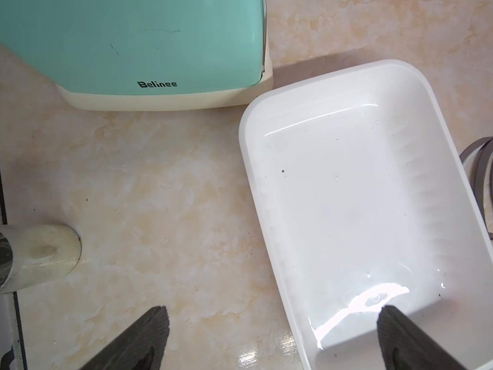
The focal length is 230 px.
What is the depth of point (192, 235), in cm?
30.1
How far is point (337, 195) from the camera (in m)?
0.323
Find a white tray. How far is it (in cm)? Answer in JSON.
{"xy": [346, 191], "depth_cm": 32.5}
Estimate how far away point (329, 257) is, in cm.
31.2
